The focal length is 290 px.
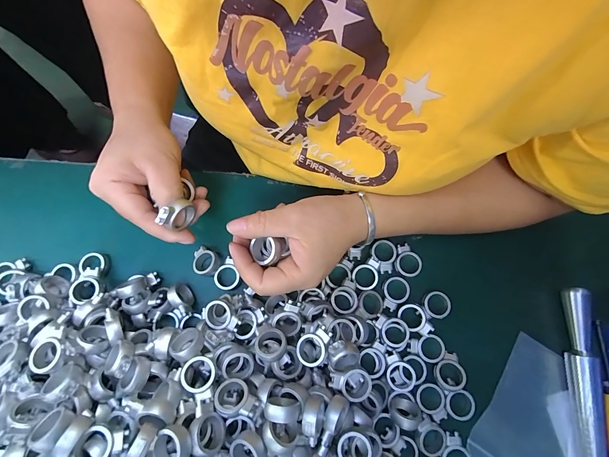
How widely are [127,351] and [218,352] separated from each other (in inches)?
2.73

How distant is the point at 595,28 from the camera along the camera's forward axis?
0.12m

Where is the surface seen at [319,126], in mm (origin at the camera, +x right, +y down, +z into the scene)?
(11, -77, 220)

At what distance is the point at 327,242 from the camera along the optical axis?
0.23 meters

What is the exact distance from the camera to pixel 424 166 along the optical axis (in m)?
0.20

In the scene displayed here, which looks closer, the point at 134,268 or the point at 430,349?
the point at 430,349

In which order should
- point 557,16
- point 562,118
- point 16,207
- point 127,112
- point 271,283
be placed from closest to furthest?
point 557,16 < point 562,118 < point 271,283 < point 127,112 < point 16,207

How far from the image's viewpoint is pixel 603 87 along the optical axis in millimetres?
137

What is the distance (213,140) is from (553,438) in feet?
1.88

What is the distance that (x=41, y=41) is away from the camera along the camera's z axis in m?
0.74

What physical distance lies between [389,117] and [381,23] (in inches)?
2.10

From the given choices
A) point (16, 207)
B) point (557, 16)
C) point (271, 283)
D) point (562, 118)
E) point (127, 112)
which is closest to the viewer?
point (557, 16)

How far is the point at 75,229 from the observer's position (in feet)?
1.07

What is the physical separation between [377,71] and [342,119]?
0.04 meters

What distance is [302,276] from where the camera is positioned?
22.2 cm

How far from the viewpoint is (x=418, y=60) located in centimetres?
15.9

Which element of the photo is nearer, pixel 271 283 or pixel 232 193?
pixel 271 283

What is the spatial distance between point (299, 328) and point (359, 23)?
0.736 feet

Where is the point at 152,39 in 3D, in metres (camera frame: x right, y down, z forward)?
(-0.134, -0.167, 0.260)

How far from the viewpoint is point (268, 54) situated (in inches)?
7.46

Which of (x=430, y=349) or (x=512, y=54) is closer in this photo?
(x=512, y=54)

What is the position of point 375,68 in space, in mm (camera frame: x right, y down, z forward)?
(42, -94, 174)

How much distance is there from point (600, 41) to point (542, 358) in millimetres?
278
